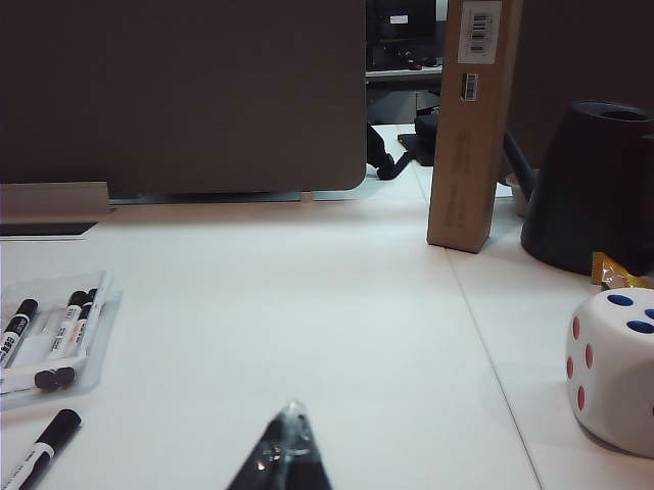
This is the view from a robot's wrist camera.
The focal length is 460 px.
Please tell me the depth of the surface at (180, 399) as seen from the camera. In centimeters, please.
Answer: 36.0 centimeters
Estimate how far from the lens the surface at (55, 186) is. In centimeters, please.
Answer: 75.2 centimeters
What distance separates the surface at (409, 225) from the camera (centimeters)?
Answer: 67.6 centimeters
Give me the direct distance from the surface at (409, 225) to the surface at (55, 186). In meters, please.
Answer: 0.567 meters
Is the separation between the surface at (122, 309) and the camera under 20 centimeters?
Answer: no
